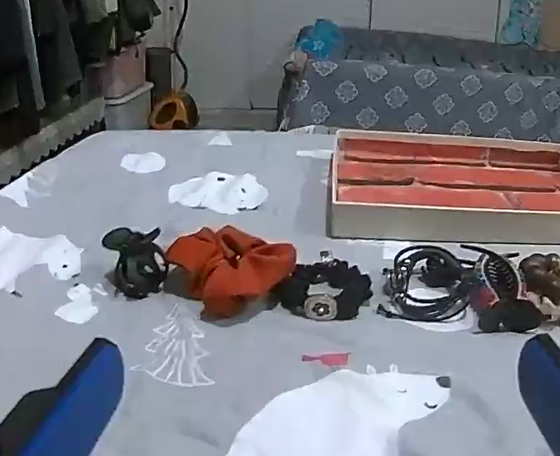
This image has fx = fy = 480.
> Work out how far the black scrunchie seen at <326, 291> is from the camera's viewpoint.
35.8 centimeters.
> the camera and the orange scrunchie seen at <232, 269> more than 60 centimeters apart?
No.
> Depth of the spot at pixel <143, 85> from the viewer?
312.0 centimeters.
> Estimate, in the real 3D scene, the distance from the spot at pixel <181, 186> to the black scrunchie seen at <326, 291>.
24.4 centimeters.
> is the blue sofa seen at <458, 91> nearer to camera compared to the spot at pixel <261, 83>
Yes.
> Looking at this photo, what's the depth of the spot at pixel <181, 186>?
53.1 centimeters.
